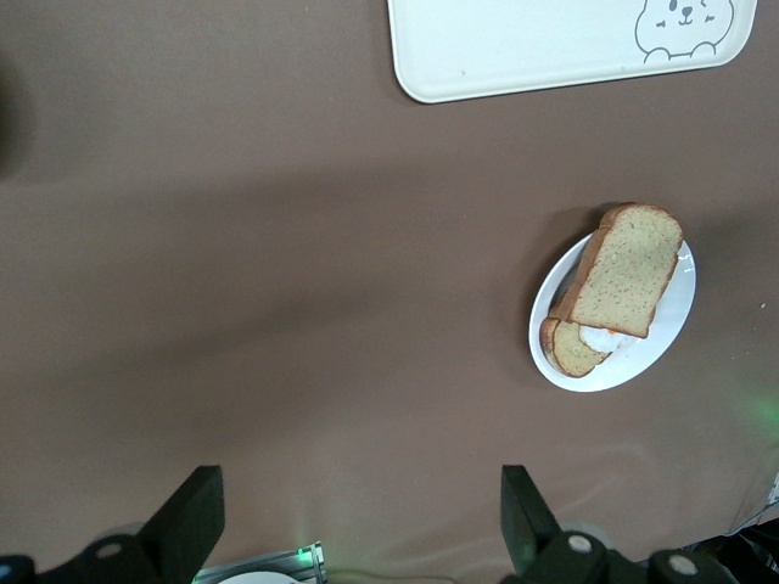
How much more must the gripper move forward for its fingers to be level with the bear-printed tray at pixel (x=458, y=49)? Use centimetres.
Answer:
about 28.1 cm
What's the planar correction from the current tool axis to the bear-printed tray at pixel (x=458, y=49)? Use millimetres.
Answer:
right: 68 mm; up: 262 mm
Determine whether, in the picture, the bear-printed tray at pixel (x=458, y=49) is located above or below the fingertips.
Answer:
above
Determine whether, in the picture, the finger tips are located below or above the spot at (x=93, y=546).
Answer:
above
